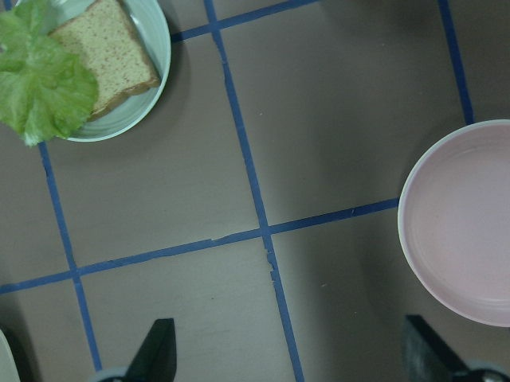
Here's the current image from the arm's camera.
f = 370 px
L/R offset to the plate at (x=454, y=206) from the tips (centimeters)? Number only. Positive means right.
19.5

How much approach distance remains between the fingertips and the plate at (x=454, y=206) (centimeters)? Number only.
23.6

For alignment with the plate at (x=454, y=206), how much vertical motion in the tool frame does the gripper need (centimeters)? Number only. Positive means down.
-1.6

